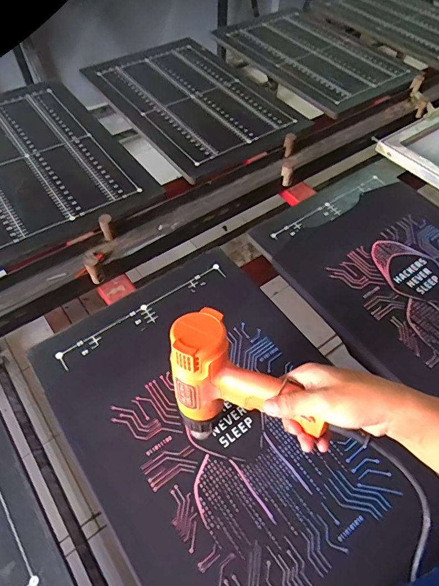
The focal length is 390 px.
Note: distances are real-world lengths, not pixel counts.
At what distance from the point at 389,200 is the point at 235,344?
1.715 feet

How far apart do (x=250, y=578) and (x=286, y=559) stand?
5.1cm

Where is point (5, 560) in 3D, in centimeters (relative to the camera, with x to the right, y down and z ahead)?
(-26.8, 33.6, 49.3)

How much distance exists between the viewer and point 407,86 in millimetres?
1181

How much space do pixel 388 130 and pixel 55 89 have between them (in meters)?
0.959

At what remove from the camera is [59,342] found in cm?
66.6

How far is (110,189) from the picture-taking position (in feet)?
2.949

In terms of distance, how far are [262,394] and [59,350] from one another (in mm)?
399

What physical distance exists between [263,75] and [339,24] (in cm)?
58.4

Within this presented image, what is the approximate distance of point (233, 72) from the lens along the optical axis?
1.229 metres

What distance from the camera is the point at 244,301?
714 mm

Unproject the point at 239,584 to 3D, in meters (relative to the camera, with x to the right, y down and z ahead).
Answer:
(0.025, 0.359, 0.486)

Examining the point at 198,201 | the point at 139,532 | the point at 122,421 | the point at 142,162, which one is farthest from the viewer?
the point at 142,162

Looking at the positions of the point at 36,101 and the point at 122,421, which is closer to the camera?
the point at 122,421

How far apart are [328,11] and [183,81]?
0.857 m

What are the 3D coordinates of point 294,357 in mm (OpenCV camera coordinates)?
(125, 108, 657)

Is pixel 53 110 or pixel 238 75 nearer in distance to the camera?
pixel 53 110

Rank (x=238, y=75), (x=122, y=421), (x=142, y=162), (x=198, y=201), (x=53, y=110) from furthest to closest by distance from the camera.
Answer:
(x=238, y=75)
(x=53, y=110)
(x=142, y=162)
(x=198, y=201)
(x=122, y=421)

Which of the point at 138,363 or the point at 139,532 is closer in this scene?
the point at 139,532

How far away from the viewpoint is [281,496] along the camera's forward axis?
54.3 cm

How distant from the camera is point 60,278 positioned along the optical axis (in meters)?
0.739

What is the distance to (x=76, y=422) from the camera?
0.585 m

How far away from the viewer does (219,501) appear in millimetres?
536
